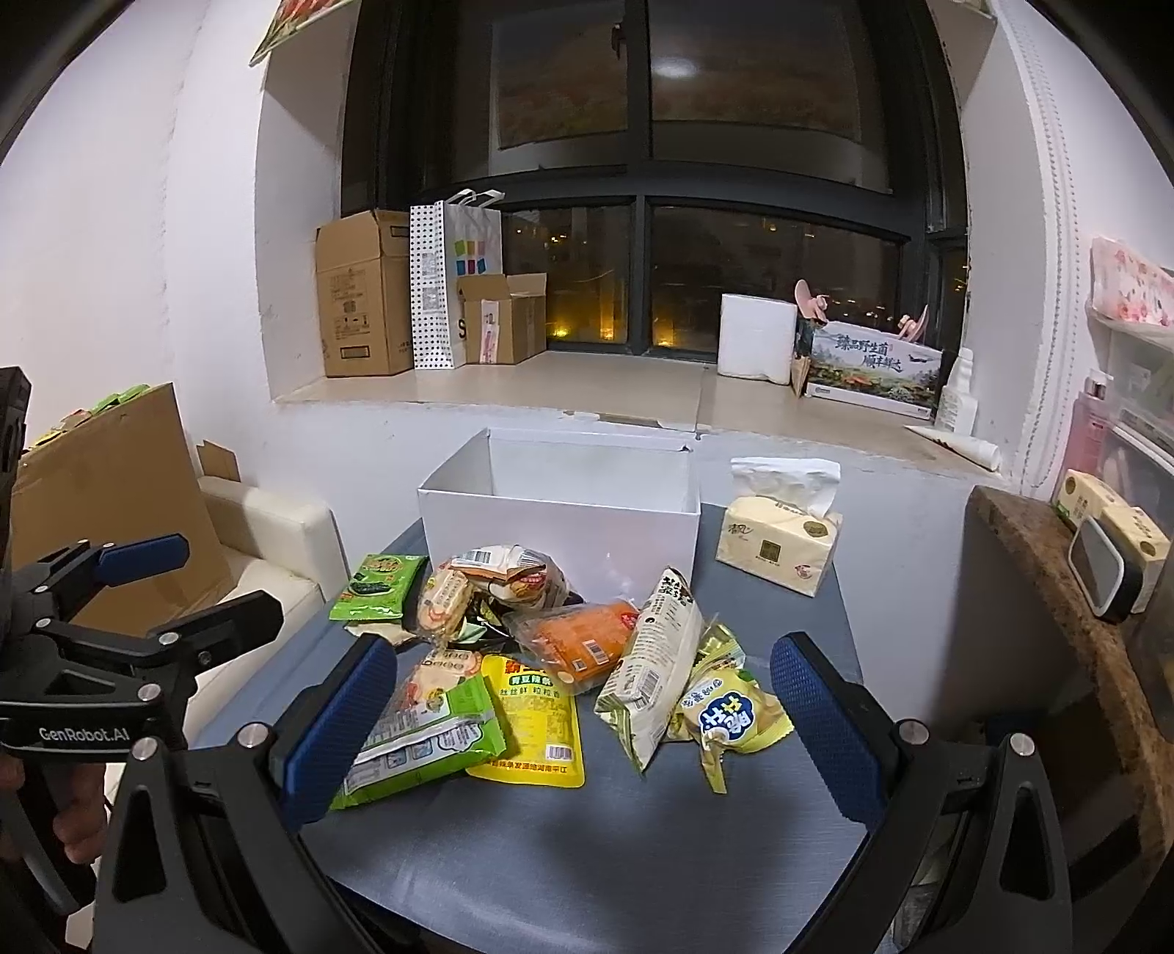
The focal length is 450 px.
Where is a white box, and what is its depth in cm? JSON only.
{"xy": [617, 511], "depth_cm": 41.4}
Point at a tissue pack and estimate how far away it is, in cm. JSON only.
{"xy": [776, 541], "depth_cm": 47.4}
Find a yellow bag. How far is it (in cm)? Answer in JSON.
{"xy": [536, 713], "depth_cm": 32.7}
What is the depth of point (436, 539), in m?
0.473
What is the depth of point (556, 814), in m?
0.266
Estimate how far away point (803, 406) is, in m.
0.731
